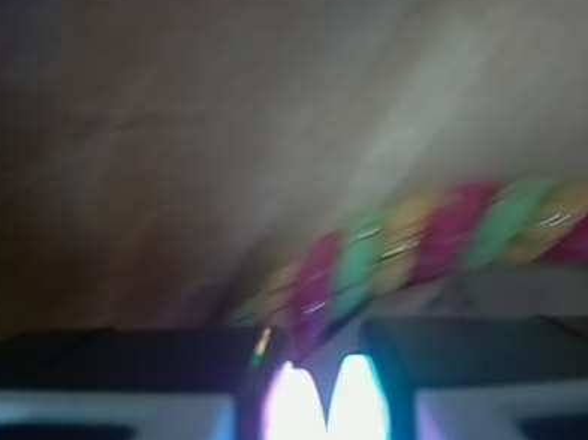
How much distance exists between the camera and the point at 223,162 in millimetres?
107

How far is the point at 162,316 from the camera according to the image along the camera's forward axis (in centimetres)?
11.1

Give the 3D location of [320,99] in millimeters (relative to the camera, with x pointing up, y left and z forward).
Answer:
(27, -6, 108)

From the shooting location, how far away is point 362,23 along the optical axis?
10.5 centimetres

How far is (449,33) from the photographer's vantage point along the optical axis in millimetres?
107

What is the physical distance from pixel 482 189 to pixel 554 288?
30 mm

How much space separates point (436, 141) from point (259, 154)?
4.0 cm

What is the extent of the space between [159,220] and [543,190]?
3.19 inches

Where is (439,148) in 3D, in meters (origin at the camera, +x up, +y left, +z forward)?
(0.016, -0.033, 0.111)

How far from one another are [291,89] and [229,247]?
1.48 inches

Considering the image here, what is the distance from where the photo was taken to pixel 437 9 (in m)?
0.10

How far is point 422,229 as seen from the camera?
4.02 inches

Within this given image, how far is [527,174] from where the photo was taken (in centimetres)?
10.8

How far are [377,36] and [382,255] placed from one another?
1.88 inches

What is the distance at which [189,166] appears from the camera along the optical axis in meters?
0.11

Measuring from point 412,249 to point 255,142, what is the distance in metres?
0.04

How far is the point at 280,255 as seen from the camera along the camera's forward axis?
112mm

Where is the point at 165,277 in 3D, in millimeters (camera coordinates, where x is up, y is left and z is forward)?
(-13, 28, 109)
